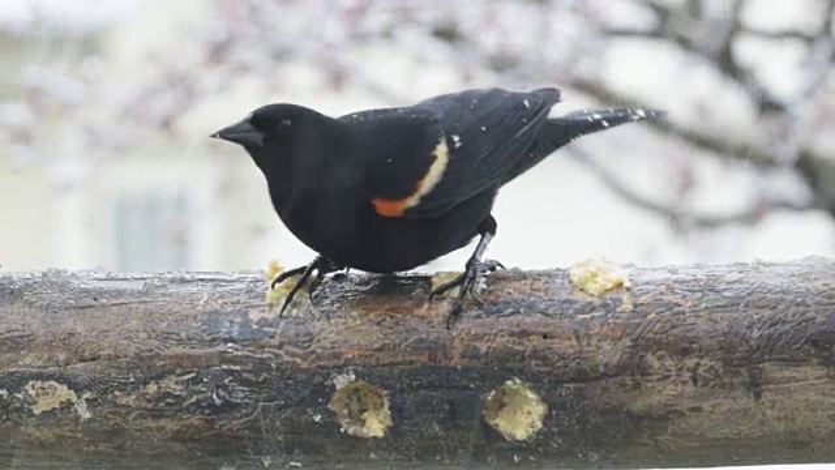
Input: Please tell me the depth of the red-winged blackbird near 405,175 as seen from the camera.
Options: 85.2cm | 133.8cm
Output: 85.2cm
